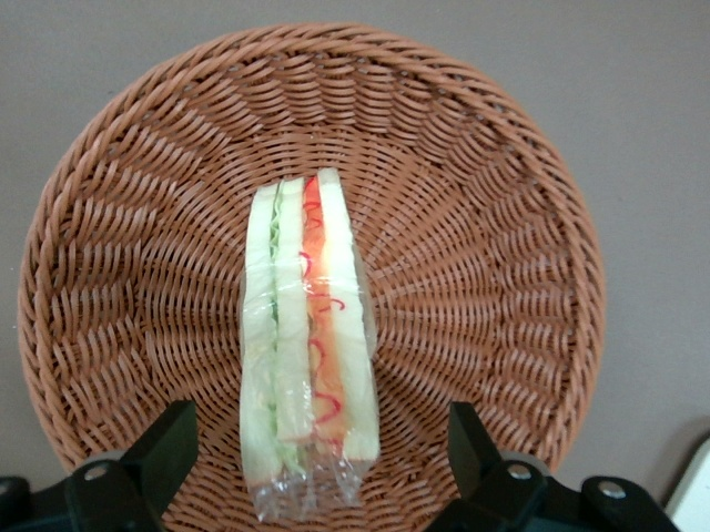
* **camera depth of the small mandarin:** not in the image
